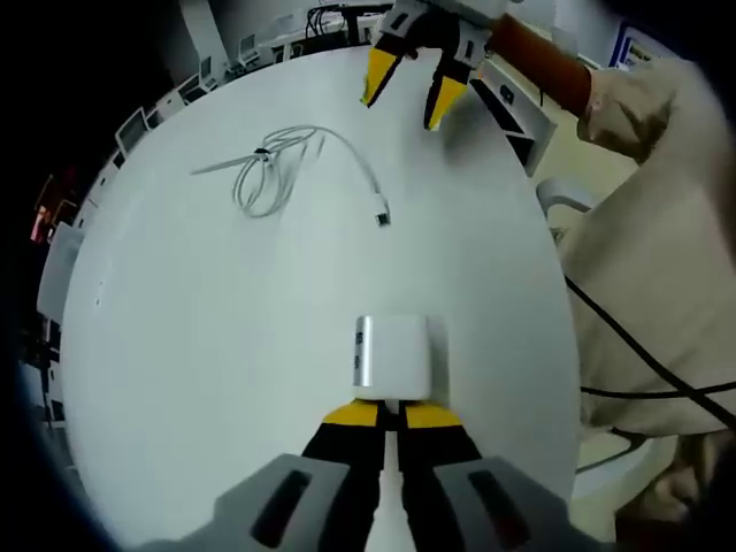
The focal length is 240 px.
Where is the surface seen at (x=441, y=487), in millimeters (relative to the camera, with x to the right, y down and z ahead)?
(14, 52, 45)

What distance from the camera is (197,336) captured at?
0.489 ft

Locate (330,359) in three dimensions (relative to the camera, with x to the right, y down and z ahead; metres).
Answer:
(-0.033, 0.046, 0.139)

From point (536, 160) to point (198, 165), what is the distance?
0.587m

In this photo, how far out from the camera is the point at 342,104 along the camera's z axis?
25.1cm

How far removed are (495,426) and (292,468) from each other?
4.58 inches

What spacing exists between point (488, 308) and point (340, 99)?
0.318 meters

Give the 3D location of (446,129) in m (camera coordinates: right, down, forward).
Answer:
(0.064, -0.161, 0.212)

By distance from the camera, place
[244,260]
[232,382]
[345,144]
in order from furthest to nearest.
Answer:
[345,144], [244,260], [232,382]

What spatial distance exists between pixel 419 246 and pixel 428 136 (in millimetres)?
132

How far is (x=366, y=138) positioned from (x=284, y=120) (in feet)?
0.469

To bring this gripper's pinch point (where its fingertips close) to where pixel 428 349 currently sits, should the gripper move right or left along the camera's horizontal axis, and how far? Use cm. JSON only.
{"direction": "right", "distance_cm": 2.3}

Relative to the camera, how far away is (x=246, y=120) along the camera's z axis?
27.4 cm

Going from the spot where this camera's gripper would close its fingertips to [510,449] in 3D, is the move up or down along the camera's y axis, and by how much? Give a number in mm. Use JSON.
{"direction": "down", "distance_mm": 50}

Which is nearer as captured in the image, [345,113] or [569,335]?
[569,335]

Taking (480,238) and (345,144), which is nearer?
(480,238)

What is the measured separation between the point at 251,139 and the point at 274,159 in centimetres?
8.5

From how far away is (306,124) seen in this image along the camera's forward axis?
0.778 feet

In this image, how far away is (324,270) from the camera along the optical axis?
0.527ft

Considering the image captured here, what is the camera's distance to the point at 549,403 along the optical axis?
0.115 meters

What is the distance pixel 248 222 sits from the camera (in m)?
0.185

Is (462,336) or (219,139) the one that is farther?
(219,139)

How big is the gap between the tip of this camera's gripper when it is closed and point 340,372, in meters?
0.027

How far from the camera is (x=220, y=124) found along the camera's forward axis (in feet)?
0.951

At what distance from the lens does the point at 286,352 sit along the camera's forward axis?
0.142m

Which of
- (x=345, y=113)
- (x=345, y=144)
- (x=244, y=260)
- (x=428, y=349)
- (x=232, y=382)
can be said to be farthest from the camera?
(x=345, y=113)

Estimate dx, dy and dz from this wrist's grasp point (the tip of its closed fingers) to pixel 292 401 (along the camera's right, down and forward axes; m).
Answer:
(-0.055, 0.023, 0.005)
